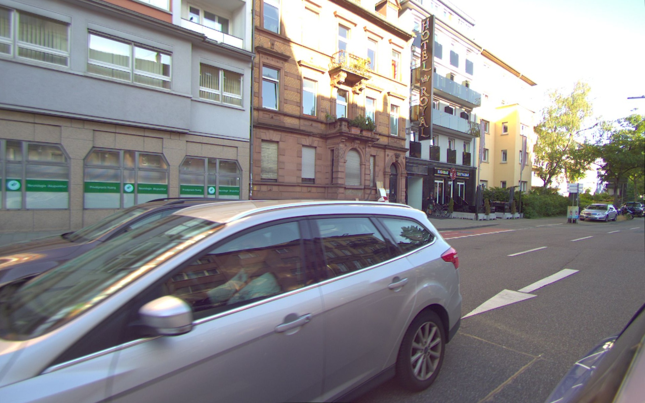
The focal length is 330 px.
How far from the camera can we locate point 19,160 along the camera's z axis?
11309 mm

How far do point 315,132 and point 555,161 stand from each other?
2802 centimetres

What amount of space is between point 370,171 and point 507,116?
21535 mm

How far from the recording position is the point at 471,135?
101 ft

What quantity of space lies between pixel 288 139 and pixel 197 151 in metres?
5.11

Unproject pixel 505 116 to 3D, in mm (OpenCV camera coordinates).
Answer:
(19045, -7938, 33988)

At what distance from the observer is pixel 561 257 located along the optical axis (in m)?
8.79

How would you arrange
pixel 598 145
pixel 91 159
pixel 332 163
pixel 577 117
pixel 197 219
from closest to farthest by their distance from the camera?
1. pixel 197 219
2. pixel 91 159
3. pixel 332 163
4. pixel 598 145
5. pixel 577 117

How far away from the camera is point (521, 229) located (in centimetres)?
1737

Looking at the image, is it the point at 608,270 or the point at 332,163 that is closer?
the point at 608,270

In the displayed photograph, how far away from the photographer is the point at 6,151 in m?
11.5

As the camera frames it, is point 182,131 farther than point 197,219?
Yes

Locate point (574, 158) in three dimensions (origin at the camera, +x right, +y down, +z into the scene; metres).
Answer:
(29.80, -4.44, 38.82)

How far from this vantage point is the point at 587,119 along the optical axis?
1290 inches

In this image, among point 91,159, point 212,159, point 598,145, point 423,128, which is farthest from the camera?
point 598,145

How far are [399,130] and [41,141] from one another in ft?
67.3

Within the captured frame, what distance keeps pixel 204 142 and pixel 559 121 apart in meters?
34.0

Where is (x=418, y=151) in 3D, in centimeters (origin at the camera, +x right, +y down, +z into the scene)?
(775, -348, 2590)

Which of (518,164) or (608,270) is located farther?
(518,164)

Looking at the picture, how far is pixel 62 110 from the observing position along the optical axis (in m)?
11.7

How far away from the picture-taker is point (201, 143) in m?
15.2

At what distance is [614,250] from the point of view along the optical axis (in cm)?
997

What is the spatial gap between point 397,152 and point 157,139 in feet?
51.8
